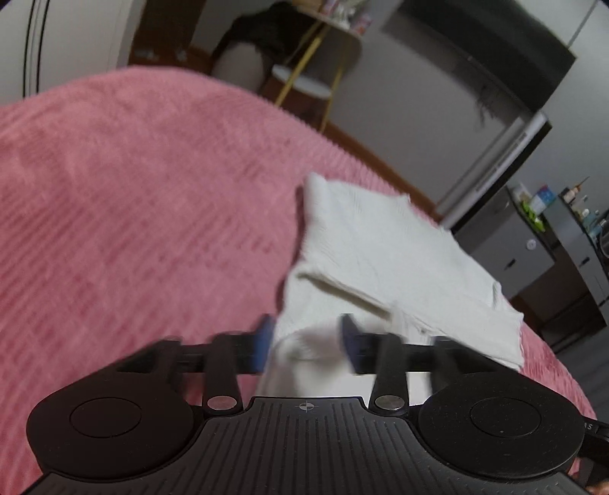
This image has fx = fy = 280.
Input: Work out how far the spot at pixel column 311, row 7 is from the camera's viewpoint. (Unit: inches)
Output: 41.4 in.
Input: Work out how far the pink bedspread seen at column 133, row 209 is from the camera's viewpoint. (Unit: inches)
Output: 9.4 in.
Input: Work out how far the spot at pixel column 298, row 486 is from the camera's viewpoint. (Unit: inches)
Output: 1.5 in.
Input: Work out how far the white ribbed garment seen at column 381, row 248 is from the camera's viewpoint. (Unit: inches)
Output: 13.1 in.
